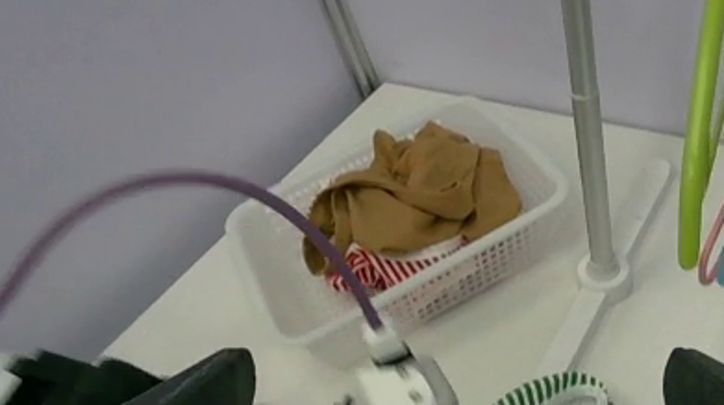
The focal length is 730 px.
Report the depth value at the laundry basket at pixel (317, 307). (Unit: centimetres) 87 cm
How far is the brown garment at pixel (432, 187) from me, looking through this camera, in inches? 31 in
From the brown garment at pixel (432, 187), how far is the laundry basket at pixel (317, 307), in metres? 0.22 m
